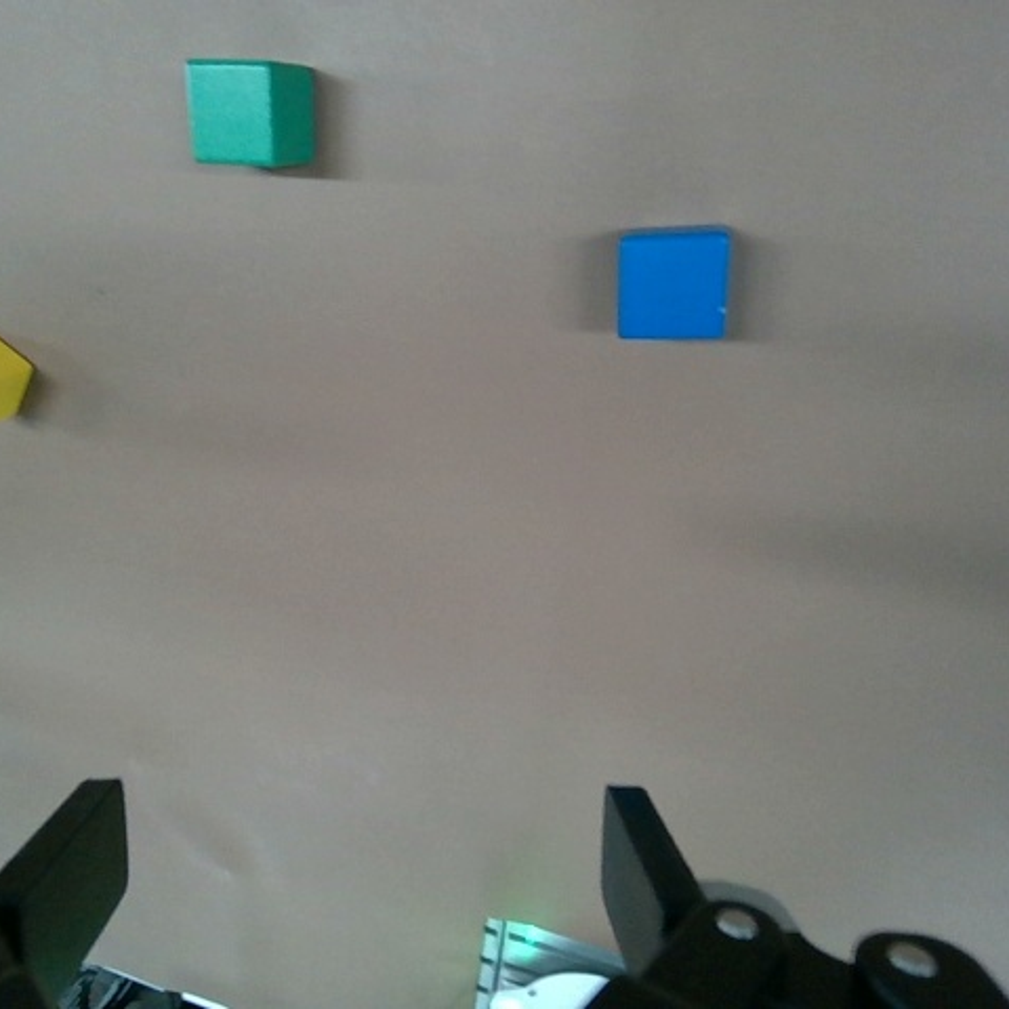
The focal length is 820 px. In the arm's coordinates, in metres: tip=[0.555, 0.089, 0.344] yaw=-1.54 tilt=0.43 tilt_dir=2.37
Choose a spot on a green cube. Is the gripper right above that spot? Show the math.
Green cube: pixel (251, 106)
Going straight down, the gripper lands at: (592, 378)
Offset right in the picture ≈ -0.176 m
Offset up in the picture ≈ 0.144 m
Picture right, in the arm's axes = (cos(yaw), sin(yaw)) = (cos(-1.54), sin(-1.54)) = (0.031, -1.000)
Picture up, in the arm's axes = (-sin(yaw), cos(yaw)) = (1.000, 0.031)
Move = offset right × picture right + offset up × picture up = -0.176 × (0.031, -1.000) + 0.144 × (1.000, 0.031) = (0.139, 0.180) m
Goal = tip + move = (0.555, 0.089) + (0.139, 0.180) = (0.694, 0.269) m
Length of the move = √(0.139² + 0.180²) = 0.227 m
Lined up (within 0.02 m)? 0.227 ≥ 0.02, so no
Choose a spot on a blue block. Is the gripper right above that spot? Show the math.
Blue block: pixel (671, 268)
Going straight down, the gripper lands at: (592, 378)
Offset right in the picture ≈ 0.039 m
Offset up in the picture ≈ 0.069 m
Picture right, in the arm's axes = (cos(yaw), sin(yaw)) = (cos(-1.54), sin(-1.54)) = (0.031, -1.000)
Picture up, in the arm's axes = (-sin(yaw), cos(yaw)) = (1.000, 0.031)
Move = offset right × picture right + offset up × picture up = 0.039 × (0.031, -1.000) + 0.069 × (1.000, 0.031) = (0.070, -0.037) m
Goal = tip + move = (0.555, 0.089) + (0.070, -0.037) = (0.625, 0.052) m
Length of the move = √(0.070² + (-0.037)²) = 0.079 m
Lined up (within 0.02 m)? 0.079 ≥ 0.02, so no
